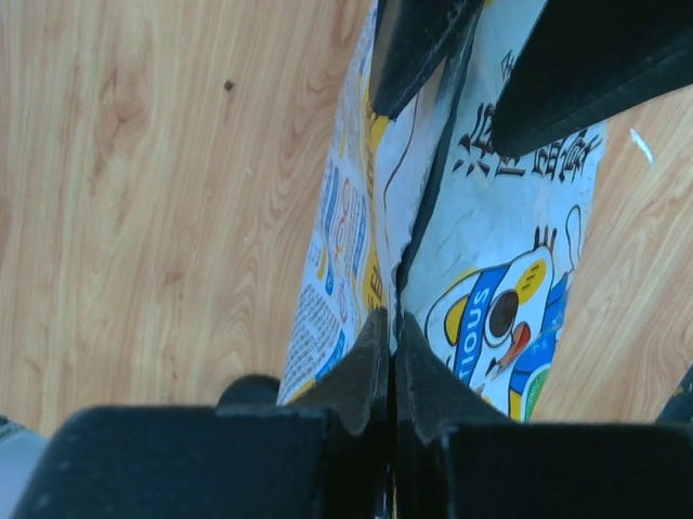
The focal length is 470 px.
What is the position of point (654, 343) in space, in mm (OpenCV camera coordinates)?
(247, 67, 348)

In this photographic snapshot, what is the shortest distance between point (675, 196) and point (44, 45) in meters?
0.58

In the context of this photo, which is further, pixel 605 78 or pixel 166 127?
pixel 166 127

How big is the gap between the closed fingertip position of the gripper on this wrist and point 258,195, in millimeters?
316

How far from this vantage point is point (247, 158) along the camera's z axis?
43.5cm

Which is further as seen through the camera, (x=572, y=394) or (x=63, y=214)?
(x=63, y=214)

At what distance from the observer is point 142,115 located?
462mm

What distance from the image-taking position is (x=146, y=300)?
516 millimetres

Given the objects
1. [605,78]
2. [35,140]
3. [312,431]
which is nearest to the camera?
[312,431]

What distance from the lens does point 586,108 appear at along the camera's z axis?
8.2cm

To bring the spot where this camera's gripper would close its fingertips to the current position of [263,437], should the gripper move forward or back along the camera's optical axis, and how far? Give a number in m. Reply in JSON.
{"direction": "back", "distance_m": 0.115}

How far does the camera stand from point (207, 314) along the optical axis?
493 mm

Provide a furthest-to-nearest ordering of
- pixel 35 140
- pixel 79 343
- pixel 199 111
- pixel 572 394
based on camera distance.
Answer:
1. pixel 79 343
2. pixel 35 140
3. pixel 199 111
4. pixel 572 394

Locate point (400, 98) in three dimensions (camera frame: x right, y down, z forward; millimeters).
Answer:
(11, -32, 93)

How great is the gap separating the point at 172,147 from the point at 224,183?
0.203 feet

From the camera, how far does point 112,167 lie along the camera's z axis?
489mm

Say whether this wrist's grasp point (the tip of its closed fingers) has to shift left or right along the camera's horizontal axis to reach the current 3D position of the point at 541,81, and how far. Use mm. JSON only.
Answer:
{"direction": "right", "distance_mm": 26}

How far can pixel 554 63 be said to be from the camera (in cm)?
8.9

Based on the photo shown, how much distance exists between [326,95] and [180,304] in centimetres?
26.2

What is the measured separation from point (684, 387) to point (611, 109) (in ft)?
1.28

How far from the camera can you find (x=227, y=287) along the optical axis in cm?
47.6

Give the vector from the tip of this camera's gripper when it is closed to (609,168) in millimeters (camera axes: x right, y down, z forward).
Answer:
(182, -88, 183)

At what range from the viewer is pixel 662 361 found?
349mm

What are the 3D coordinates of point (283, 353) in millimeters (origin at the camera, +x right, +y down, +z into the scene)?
(-61, 93, 472)

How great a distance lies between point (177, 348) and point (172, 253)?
0.10 m

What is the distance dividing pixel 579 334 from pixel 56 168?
0.53 metres

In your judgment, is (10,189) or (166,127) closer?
(166,127)
